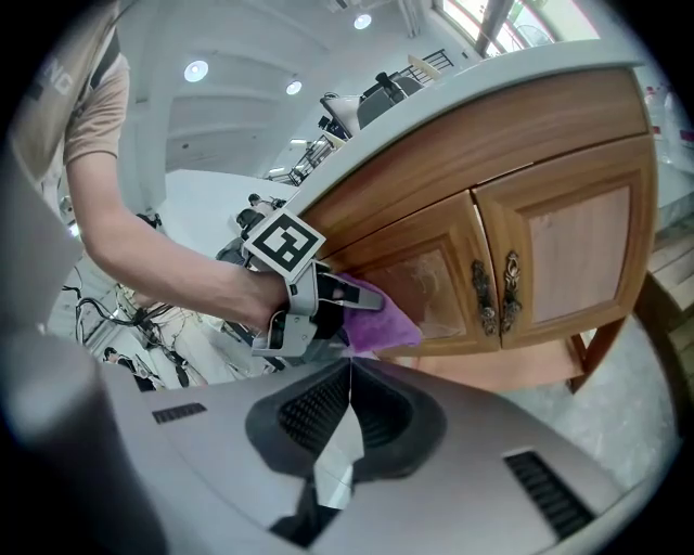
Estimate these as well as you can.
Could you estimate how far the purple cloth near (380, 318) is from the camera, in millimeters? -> Maybe 231 mm.
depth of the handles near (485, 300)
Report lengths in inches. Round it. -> Estimated at 8 in.
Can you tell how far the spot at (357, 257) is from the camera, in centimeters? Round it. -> That's 25 cm.
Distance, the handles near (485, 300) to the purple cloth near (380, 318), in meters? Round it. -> About 0.16 m, straight-line.
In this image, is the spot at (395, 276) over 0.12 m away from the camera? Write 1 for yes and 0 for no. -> 1
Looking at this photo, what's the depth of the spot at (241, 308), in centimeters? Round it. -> Somewhere near 16 cm.
